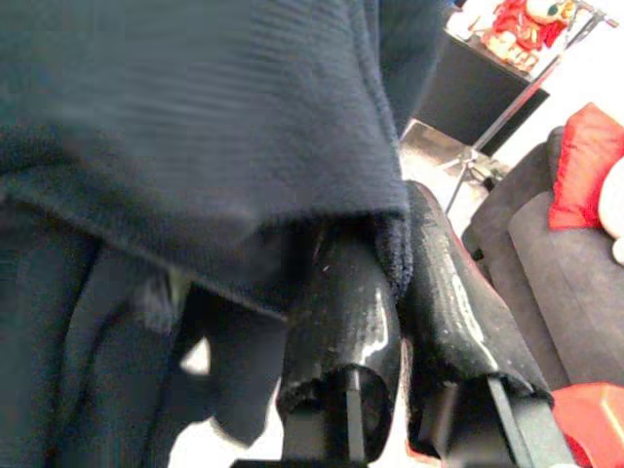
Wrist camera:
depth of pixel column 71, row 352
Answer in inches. 3.8 inches
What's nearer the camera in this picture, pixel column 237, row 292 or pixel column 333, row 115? pixel column 333, row 115
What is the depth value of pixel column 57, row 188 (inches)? 2.9 inches
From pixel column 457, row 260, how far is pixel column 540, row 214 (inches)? 43.7 inches
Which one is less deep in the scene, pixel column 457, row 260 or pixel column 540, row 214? pixel column 457, row 260
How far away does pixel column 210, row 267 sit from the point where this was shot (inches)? 3.3 inches
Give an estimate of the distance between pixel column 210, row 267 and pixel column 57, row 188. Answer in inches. 1.3 inches
